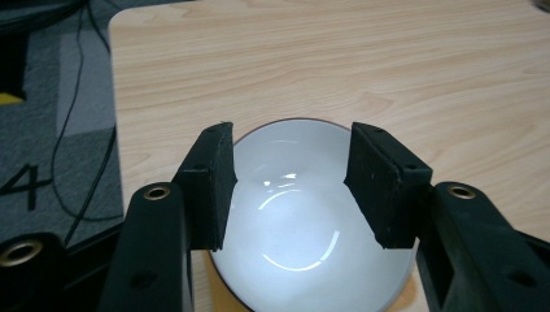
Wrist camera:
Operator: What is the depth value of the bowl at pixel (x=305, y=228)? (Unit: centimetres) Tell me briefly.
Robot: 21.0 cm from the camera.
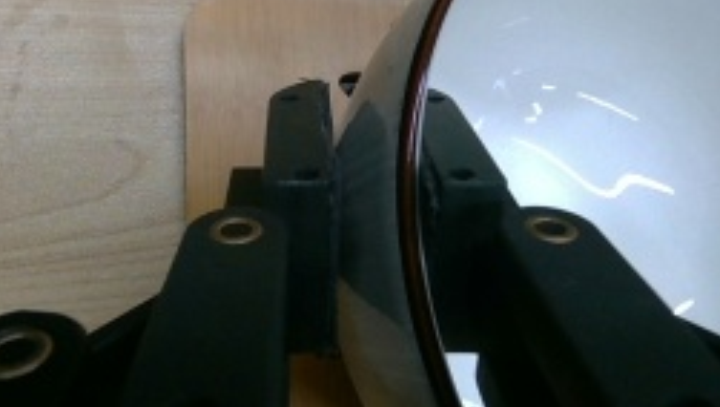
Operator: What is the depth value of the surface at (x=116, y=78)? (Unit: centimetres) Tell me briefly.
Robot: 14.5 cm from the camera.
